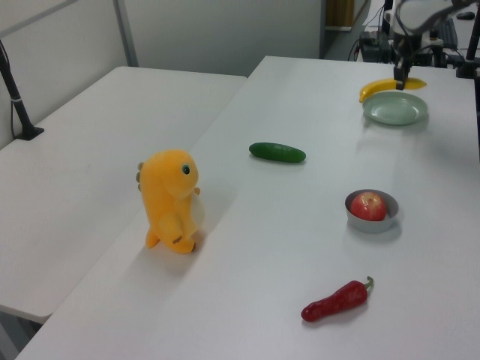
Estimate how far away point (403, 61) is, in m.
1.274
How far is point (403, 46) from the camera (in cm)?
125.2
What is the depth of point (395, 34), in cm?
125.8
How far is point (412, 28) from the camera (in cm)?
109.3
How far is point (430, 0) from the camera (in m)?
1.028
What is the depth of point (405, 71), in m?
1.310
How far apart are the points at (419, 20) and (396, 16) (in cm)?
15.9
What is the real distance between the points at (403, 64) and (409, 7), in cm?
24.3
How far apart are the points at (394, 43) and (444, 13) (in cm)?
24.7
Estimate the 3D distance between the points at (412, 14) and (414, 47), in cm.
20.0
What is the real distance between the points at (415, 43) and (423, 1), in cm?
21.4
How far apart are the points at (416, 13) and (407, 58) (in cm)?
24.3
